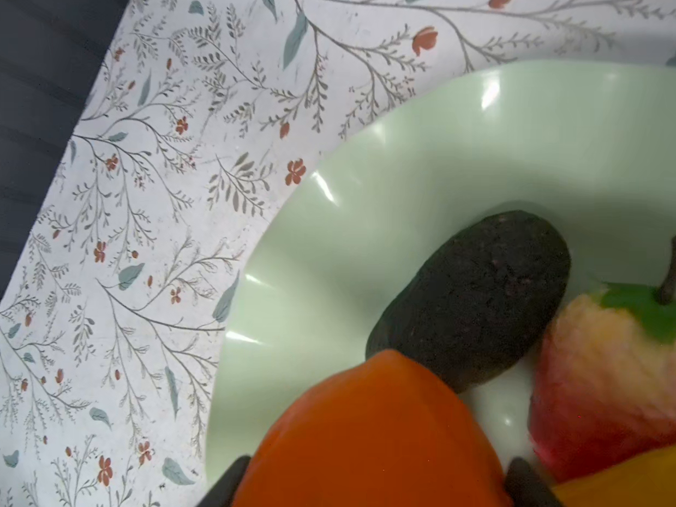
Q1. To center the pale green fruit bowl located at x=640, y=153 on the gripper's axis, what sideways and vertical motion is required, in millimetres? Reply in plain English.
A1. To line the gripper up with the pale green fruit bowl located at x=640, y=153 in its own frame, it should move 79 mm right and 67 mm up.

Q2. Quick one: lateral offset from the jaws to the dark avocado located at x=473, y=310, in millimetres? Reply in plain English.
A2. The left/right gap between the gripper fingers and the dark avocado located at x=473, y=310 measures 32 mm right.

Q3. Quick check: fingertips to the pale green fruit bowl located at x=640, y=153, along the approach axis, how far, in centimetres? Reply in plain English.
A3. Along the gripper's pointing direction, the pale green fruit bowl located at x=640, y=153 lies ahead of the fingertips by 5.1 cm.

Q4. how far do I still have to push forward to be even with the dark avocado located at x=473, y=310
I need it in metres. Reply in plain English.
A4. Looking down the gripper's axis, the fingertips are behind the dark avocado located at x=473, y=310 by 0.045 m.

